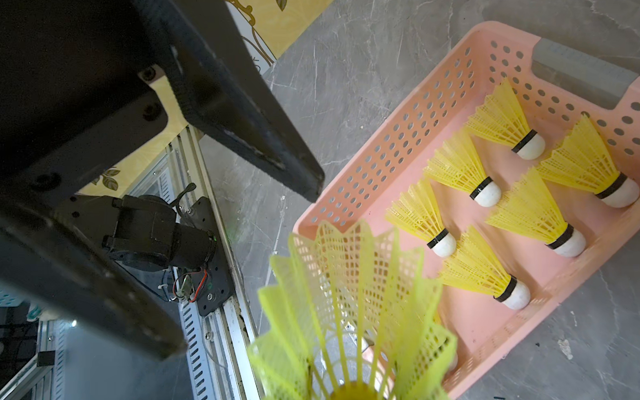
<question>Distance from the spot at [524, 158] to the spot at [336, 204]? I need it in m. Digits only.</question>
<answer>0.209</answer>
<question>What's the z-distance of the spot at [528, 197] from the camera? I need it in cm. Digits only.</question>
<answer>24.0</answer>
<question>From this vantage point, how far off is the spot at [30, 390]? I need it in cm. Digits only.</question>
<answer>66.1</answer>
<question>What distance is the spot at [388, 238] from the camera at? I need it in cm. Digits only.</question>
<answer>33.0</answer>
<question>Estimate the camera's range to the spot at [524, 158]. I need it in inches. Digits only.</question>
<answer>10.7</answer>
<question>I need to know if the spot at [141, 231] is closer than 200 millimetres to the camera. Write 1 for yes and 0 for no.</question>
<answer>0</answer>
